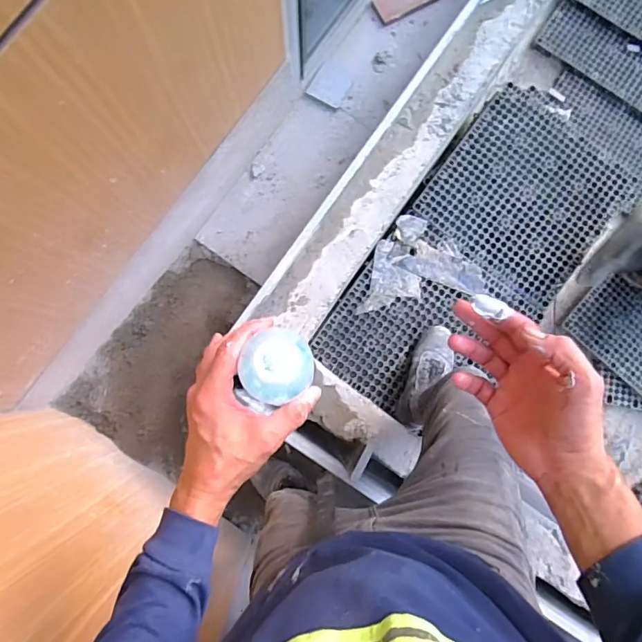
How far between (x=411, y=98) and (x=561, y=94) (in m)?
1.008

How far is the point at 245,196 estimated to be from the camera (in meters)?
1.415

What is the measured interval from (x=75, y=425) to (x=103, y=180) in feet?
2.407

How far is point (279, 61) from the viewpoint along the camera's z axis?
1.181 m

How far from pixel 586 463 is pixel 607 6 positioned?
2.106m

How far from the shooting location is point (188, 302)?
1.405 meters

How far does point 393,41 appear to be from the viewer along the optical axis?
150.5 centimetres

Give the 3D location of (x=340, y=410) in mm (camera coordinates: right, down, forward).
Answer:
(43, 204, 1024)

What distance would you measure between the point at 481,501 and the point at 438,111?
3.070 ft

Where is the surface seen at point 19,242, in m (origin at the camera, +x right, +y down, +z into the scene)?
(-0.511, -0.133, 0.763)

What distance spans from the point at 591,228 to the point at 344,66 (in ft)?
3.138

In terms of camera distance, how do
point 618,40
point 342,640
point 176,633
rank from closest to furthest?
point 342,640 < point 176,633 < point 618,40

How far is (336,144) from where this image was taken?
144.4 cm

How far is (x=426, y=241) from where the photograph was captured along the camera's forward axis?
4.355ft

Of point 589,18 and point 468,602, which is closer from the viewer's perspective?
point 468,602

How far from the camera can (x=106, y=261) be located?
1.049 meters

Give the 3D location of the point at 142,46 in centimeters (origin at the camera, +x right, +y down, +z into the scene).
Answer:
(-28.5, -43.9, 72.0)

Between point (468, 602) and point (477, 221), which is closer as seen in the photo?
point (468, 602)

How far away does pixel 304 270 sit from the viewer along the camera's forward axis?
107.7 centimetres

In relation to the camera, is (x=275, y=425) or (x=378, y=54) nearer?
(x=275, y=425)

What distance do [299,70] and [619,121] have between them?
1.267m

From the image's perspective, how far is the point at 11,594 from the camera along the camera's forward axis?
63.9cm

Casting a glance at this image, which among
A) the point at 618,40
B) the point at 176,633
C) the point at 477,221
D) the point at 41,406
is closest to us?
the point at 176,633
